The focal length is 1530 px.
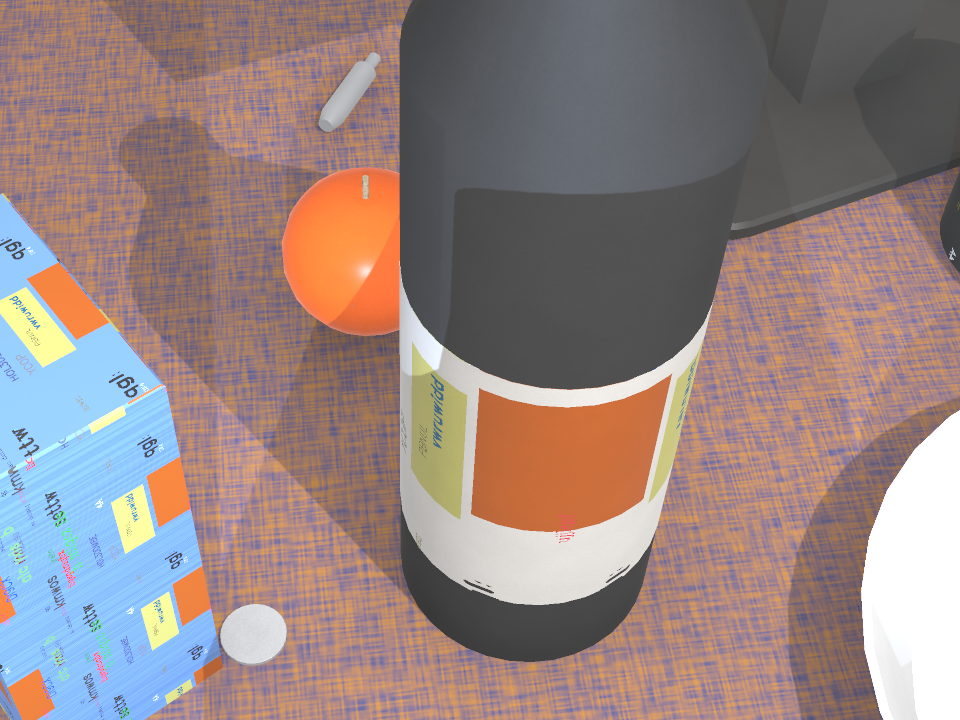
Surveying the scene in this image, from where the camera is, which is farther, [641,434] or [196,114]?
[196,114]

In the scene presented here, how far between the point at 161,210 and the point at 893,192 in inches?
12.42

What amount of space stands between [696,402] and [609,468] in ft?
0.544

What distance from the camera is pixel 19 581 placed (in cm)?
40.3

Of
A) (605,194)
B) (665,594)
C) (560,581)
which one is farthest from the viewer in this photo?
(665,594)

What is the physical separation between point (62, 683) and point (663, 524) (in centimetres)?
22.0

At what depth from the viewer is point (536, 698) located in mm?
512

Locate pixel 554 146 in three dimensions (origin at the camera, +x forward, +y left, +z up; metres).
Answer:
(0.334, -0.016, 0.047)

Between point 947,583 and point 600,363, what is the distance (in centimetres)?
21.7

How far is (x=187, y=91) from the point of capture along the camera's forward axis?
27.05 inches

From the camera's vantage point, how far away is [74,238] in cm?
63.0

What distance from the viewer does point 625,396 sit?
406 millimetres

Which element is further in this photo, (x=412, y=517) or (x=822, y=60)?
(x=822, y=60)

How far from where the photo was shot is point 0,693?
47.1 cm

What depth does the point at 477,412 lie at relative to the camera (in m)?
0.415

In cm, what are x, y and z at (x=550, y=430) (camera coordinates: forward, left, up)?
(41.2, -1.9, -1.9)

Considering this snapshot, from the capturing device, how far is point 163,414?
0.396 meters

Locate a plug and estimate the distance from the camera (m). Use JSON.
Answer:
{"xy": [348, 93], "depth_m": 0.675}
